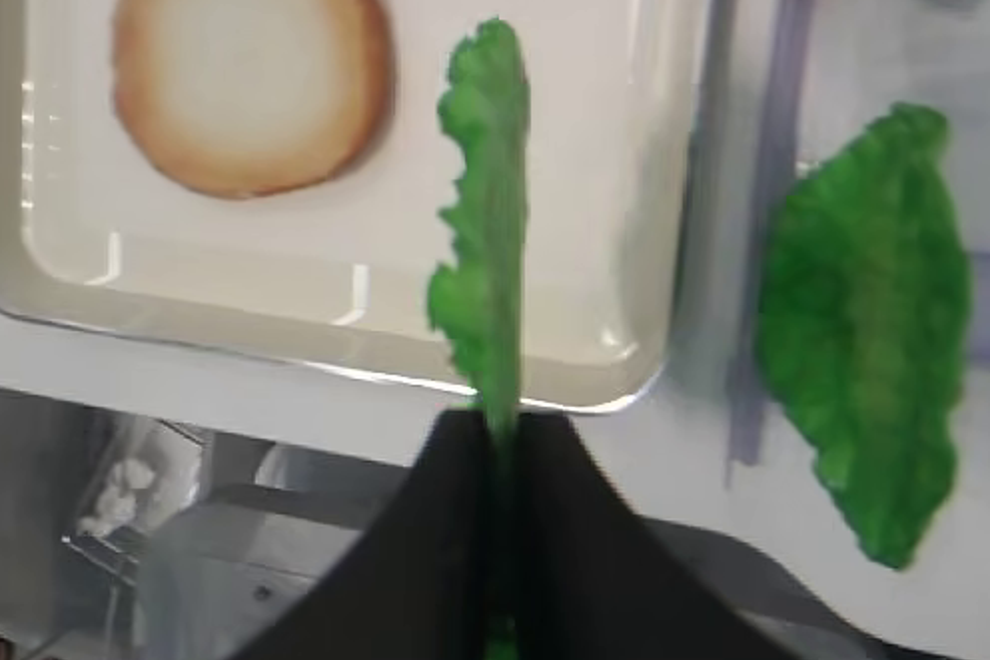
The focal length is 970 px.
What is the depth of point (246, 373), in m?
0.361
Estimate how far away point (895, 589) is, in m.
0.318
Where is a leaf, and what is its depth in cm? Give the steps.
Position in the image: (865, 288)
Edge pixels: (846, 521), (880, 120)
Apparent span = sqrt((880 - 846)^2 + (521 - 120)^2) = 402 px
Physical span ≈ 10.1 cm
Depth = focal length * physical span / apparent span = 970 * 10.1 / 402 = 24.4 cm
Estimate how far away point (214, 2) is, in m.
0.318
